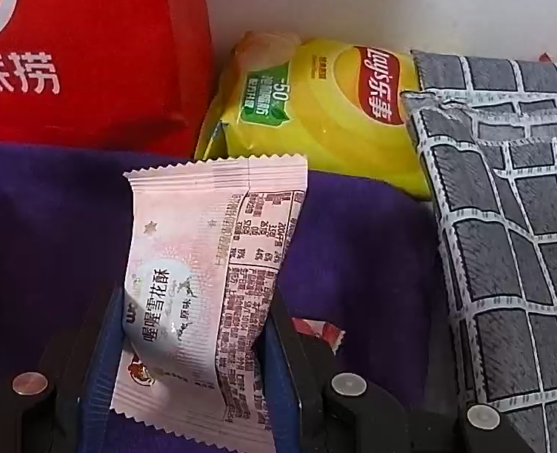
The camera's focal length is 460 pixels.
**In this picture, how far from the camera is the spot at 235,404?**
~11.1 cm

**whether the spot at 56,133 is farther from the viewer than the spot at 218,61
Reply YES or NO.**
NO

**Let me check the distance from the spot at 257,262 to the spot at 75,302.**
~15.6 cm

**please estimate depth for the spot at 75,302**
~22.3 cm

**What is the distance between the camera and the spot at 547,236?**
~23.4 cm

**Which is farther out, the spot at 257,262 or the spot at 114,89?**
The spot at 114,89

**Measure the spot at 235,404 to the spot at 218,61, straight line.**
~26.8 cm

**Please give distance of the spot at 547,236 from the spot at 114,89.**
~25.4 cm

